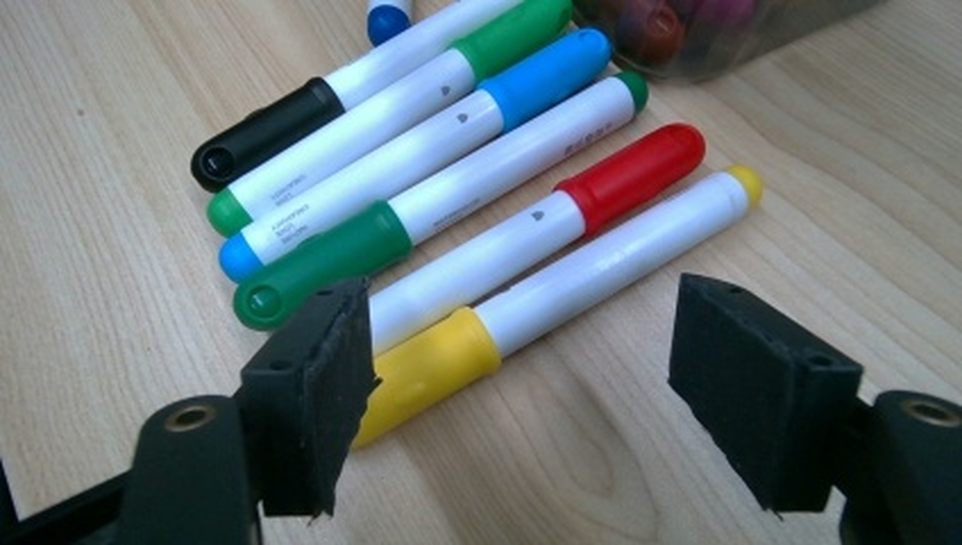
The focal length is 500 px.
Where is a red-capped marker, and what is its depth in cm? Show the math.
Location: (627, 180)
Endpoints: (519, 211), (545, 257)
Apparent size = sqrt((545 - 519)**2 + (257 - 211)**2) = 53 px
Real size ~ 1.4 cm
Depth = focal length * real size / apparent size = 500 * 1.4 / 53 = 13.2 cm
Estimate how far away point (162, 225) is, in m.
0.147
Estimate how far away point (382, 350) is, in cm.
12.2
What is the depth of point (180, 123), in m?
0.163
